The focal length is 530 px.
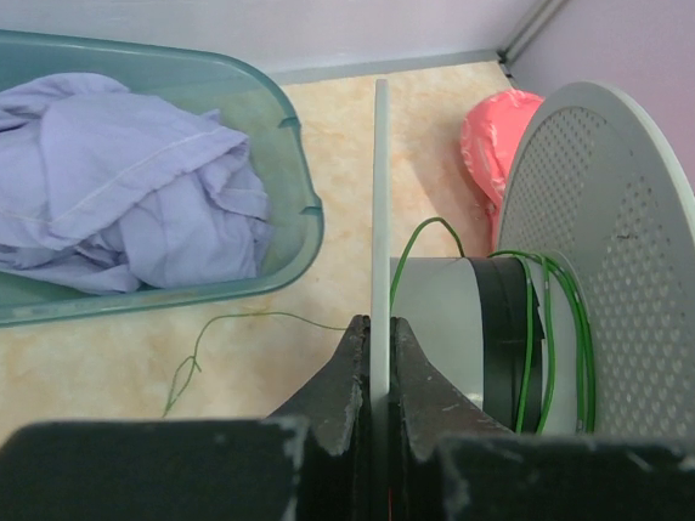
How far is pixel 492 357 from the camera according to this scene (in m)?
0.147

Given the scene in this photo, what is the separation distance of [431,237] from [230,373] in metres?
0.290

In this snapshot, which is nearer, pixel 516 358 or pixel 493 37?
pixel 516 358

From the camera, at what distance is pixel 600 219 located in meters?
0.138

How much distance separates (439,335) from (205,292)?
29.4cm

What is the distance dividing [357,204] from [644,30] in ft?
1.622

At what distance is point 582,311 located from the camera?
14.5 centimetres

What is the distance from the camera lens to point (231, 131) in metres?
0.498

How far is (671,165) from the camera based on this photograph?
0.351ft

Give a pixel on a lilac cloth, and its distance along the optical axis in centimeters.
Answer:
[77,164], 40.9 centimeters

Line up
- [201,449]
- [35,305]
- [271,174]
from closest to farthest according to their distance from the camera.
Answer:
[201,449] < [35,305] < [271,174]

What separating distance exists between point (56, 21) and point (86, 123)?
132 millimetres

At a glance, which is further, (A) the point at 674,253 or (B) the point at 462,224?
(B) the point at 462,224

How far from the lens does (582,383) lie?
14.0 cm

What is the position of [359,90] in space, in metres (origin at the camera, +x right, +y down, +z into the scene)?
(0.016, -0.224, 0.693)

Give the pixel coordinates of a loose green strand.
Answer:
(247, 315)

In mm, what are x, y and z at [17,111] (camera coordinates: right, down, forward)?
(-283, -129, 467)

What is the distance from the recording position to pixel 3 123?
437 mm

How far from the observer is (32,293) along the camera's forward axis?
17.33 inches
